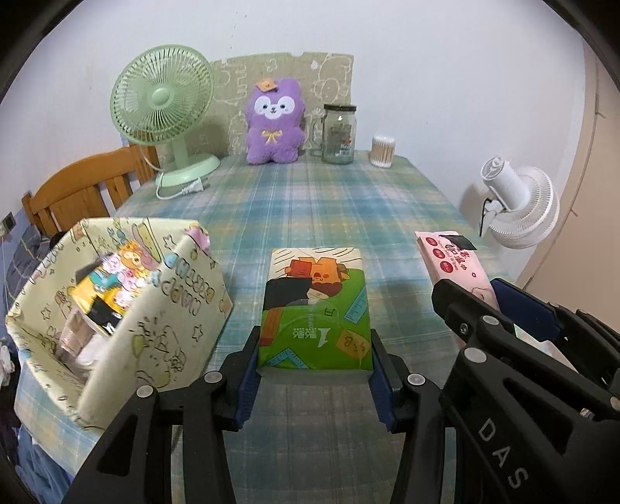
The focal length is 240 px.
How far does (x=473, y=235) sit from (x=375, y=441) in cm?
33.1

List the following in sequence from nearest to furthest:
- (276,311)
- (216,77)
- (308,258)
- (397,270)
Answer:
1. (276,311)
2. (308,258)
3. (397,270)
4. (216,77)

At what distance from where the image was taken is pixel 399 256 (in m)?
0.272

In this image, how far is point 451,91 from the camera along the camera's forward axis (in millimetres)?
438

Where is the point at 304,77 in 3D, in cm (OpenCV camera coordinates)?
(-1.9, -47.1, 44.0)

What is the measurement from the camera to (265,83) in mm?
422

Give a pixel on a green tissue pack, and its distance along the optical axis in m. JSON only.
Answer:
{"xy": [316, 310], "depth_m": 0.107}

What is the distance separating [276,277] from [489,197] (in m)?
0.718

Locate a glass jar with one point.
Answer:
[339,134]

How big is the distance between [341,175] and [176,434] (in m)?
0.479

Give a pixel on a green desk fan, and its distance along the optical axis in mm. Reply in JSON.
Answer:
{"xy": [163, 105], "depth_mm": 290}

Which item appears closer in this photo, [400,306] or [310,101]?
[400,306]

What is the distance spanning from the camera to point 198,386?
70 millimetres

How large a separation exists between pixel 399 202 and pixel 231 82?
0.498m

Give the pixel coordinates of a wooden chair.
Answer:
(85, 186)

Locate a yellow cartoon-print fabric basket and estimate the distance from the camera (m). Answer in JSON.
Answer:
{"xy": [178, 310], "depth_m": 0.131}

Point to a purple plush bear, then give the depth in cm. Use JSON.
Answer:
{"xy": [275, 122], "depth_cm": 43.9}

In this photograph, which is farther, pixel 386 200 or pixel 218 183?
pixel 218 183

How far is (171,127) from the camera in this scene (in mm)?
339

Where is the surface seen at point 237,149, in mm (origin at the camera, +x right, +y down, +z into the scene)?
(-203, -330, 562)

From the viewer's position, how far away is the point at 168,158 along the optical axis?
54.4 cm

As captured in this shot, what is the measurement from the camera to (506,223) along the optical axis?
0.511 m

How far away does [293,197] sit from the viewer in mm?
374
